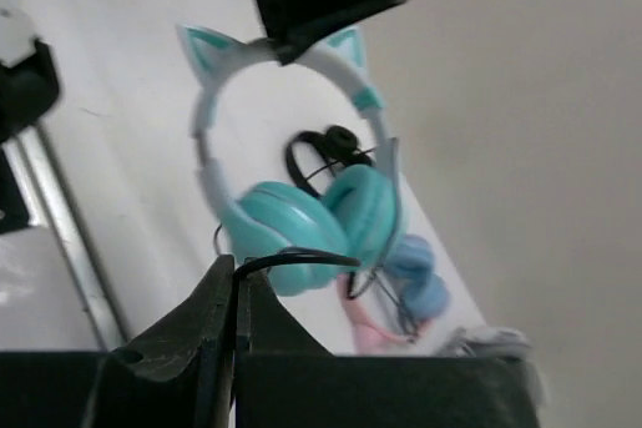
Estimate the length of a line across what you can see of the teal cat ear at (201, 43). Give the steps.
True size ≈ 4.1 cm
Edge pixels: (182, 25), (220, 61)
Size in pixels = √((220 - 182)² + (61 - 25)²) = 52 px
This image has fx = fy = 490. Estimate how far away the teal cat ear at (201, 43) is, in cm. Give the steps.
Distance from the camera = focal length × true size / size in pixels = 490 × 4.1 / 52 = 38.6 cm
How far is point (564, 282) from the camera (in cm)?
85.1
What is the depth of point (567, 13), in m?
0.77
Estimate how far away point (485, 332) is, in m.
0.80
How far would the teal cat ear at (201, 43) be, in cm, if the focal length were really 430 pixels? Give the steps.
Distance from the camera = focal length × true size / size in pixels = 430 × 4.1 / 52 = 33.9 cm
